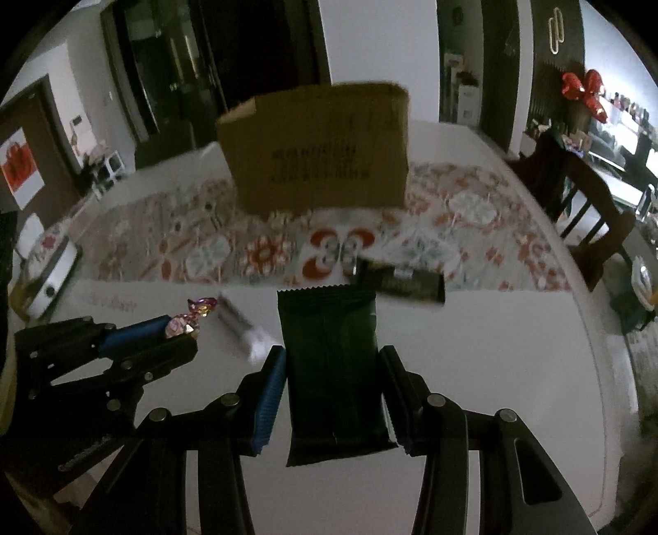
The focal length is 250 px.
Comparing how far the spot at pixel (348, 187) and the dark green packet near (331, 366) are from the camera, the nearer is the dark green packet near (331, 366).
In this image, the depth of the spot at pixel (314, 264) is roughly 272 millimetres.
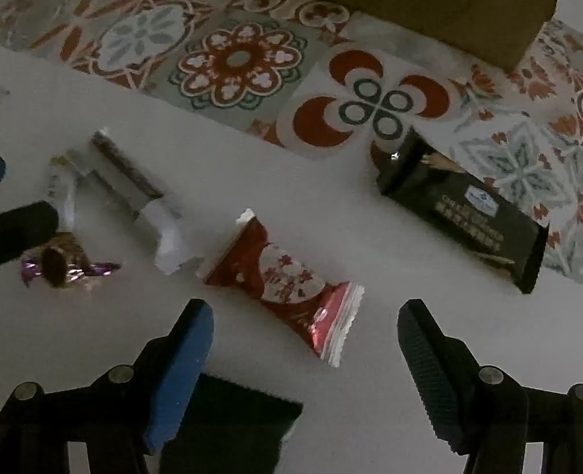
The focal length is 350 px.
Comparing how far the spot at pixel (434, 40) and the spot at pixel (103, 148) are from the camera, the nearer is the spot at pixel (103, 148).
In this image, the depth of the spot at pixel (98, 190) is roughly 165 millimetres.
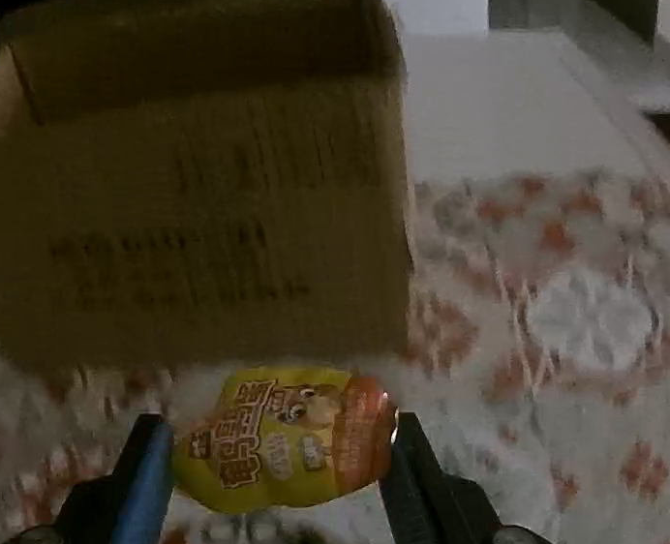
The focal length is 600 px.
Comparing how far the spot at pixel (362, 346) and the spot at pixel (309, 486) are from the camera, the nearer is the spot at pixel (309, 486).
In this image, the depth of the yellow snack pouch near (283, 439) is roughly 108 millimetres.
